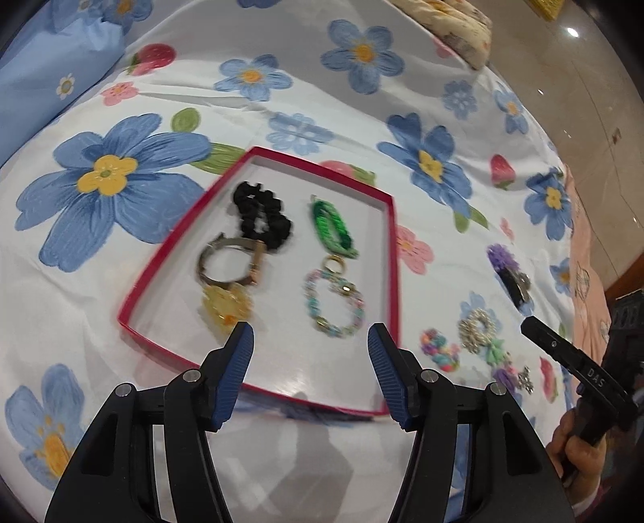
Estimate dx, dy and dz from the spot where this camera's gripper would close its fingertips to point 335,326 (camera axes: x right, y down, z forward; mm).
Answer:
(22, 20, 85)

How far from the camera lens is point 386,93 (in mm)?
417

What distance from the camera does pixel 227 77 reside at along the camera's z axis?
35.1cm

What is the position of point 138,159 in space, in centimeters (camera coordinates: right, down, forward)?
(-21.9, -13.4, 24.0)

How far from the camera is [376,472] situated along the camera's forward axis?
0.392 feet

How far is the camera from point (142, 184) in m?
0.227

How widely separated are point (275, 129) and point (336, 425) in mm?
417

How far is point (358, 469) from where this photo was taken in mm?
118

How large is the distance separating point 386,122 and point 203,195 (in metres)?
0.434

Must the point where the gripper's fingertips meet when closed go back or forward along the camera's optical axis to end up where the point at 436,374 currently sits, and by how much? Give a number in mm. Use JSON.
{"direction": "back", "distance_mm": 59}

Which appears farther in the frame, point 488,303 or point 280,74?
point 280,74

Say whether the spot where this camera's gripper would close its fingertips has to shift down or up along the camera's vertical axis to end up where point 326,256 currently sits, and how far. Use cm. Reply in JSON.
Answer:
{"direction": "up", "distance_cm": 4.3}

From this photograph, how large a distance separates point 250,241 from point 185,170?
13.4cm

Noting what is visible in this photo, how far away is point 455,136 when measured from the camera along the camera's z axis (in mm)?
490

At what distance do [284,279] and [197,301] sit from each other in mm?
83

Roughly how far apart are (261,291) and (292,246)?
66 millimetres

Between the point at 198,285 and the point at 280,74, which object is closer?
the point at 198,285

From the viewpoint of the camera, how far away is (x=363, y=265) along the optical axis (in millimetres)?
272

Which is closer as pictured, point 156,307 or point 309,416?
point 309,416

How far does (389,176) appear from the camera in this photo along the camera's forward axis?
1.299 feet

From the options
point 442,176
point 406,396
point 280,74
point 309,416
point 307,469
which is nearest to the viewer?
point 406,396

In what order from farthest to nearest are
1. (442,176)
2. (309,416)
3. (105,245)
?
(442,176) → (105,245) → (309,416)

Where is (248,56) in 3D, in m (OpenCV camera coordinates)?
(-0.123, -0.415, 0.352)

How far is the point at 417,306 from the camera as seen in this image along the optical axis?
0.262 metres

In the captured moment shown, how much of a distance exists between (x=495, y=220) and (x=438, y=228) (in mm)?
335

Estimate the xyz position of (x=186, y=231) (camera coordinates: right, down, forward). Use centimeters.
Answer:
(-11.8, -3.2, 21.4)

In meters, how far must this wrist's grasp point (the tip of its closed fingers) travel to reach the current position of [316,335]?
0.080
